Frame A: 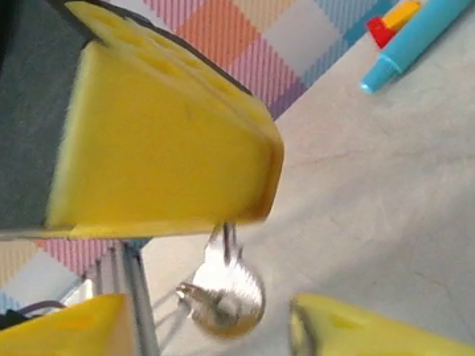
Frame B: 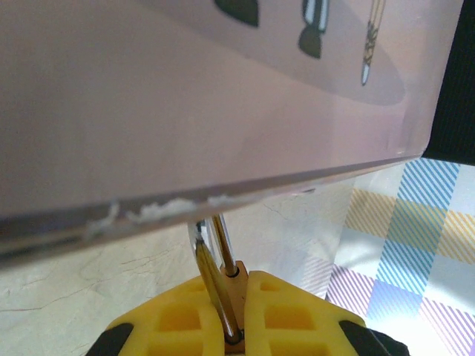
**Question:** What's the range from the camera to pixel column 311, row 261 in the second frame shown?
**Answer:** 43.4 cm.

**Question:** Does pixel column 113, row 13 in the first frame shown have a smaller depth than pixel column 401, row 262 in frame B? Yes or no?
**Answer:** Yes.

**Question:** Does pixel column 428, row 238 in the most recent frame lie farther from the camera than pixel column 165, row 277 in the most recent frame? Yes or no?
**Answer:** Yes.

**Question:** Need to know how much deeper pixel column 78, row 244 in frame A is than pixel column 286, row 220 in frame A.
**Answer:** 22.8 cm.

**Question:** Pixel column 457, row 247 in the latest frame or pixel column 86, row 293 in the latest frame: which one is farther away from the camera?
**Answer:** Pixel column 457, row 247 in the latest frame.

